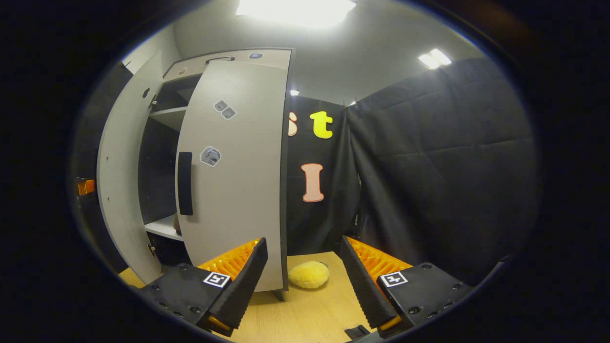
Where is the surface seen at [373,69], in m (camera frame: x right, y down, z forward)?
(0.678, -1.152, 1.101)

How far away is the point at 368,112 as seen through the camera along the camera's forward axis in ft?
3.380

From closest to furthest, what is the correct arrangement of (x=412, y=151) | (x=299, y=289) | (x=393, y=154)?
(x=299, y=289)
(x=412, y=151)
(x=393, y=154)

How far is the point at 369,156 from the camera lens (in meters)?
1.012

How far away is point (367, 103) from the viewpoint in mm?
1037

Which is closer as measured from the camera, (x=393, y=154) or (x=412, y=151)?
(x=412, y=151)

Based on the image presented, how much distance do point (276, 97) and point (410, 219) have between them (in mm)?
879

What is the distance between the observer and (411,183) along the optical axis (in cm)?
69.2

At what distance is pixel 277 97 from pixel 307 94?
3.368ft

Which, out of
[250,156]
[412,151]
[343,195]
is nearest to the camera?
[250,156]

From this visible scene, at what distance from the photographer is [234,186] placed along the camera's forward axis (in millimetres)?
298

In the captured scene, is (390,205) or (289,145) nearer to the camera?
(390,205)

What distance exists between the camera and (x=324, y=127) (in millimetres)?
1225

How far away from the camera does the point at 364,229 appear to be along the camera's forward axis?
98.3cm

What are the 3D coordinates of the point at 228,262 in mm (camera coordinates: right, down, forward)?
(-56, 76, 85)

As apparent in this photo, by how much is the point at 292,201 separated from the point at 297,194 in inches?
2.79

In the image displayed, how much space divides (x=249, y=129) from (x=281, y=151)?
9.5 cm

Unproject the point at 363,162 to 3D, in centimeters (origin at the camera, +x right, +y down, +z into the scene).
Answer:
(42.7, -7.6, 106.8)

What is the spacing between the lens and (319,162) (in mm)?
1181

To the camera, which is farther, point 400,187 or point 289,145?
point 289,145

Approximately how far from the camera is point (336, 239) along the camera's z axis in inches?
43.80

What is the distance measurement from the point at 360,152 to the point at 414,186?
1.732 ft

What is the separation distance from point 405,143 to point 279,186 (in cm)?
78.2
